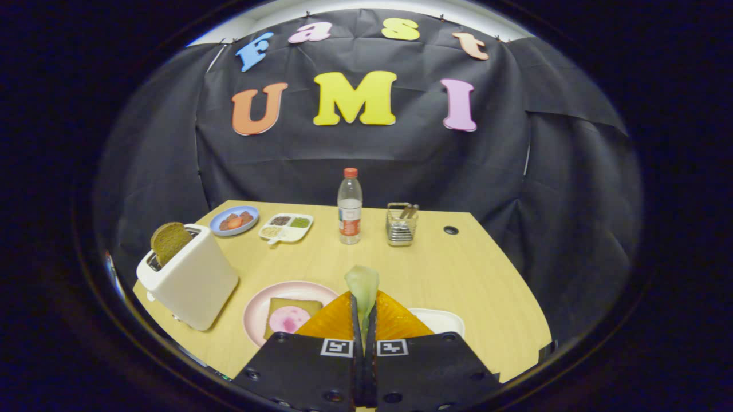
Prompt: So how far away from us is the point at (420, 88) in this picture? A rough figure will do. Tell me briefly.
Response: About 62 centimetres.

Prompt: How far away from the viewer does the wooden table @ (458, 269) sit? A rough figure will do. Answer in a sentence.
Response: I'd estimate 41 centimetres.

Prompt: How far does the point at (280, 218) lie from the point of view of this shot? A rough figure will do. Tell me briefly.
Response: Looks like 61 centimetres.

